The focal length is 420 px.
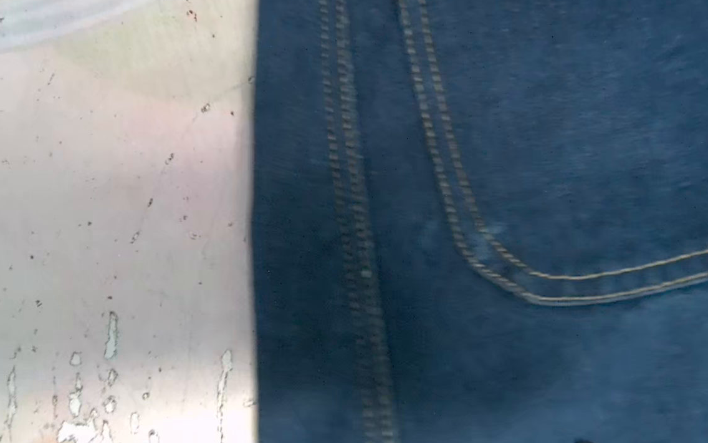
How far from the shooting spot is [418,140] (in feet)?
0.469

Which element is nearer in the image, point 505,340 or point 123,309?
point 505,340

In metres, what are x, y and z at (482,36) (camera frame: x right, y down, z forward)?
(0.043, -0.058, 0.139)

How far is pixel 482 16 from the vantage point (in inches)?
5.47

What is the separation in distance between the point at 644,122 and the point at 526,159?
0.038m

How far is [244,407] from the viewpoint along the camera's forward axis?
0.159 m

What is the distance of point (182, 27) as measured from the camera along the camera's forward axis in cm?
16.0

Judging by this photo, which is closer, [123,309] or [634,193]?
[634,193]

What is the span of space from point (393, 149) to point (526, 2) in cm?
6.3

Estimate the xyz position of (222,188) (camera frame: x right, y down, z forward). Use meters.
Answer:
(-0.050, -0.012, 0.159)

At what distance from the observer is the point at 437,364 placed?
0.140 m

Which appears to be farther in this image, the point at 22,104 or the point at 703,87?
the point at 22,104

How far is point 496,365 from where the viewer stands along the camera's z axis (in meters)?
0.135

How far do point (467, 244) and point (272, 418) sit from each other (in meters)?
0.092

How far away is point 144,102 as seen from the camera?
6.31 inches

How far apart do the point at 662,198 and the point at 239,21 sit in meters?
0.156

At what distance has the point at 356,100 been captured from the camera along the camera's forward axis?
5.88 inches

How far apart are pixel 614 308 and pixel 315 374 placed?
0.332 ft

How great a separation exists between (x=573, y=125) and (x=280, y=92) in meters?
0.102

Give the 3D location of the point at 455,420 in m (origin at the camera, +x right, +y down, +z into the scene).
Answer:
(0.034, 0.062, 0.140)

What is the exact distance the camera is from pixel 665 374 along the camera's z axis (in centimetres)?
12.8
